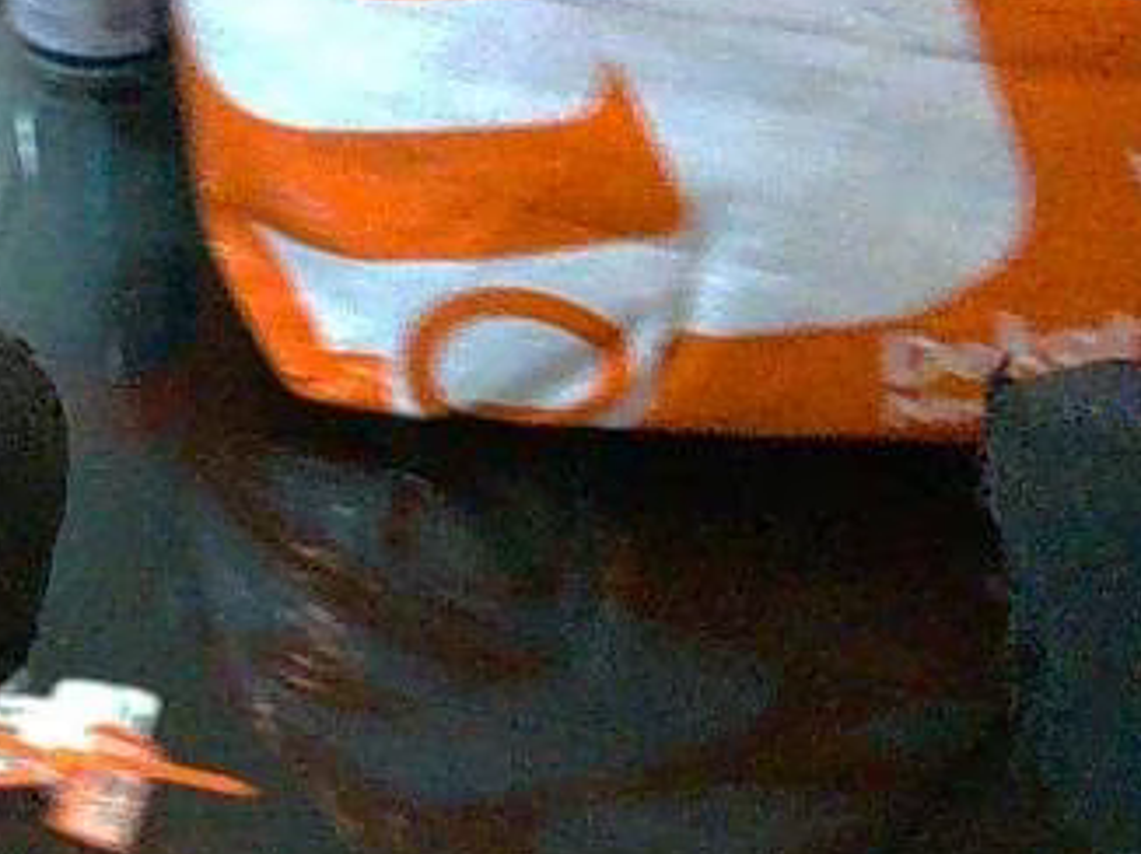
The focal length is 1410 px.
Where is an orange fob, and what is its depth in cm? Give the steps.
Position in the image: (99, 747)
Endpoints: (72, 843), (155, 697)
Apparent size = sqrt((155 - 72)^2 + (843 - 697)^2) = 168 px
Real size: about 3.5 cm
Depth = focal length * real size / apparent size = 1410 * 3.5 / 168 = 29.4 cm
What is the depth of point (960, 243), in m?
0.30
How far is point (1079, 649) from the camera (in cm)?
8.9
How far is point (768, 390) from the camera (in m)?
0.34
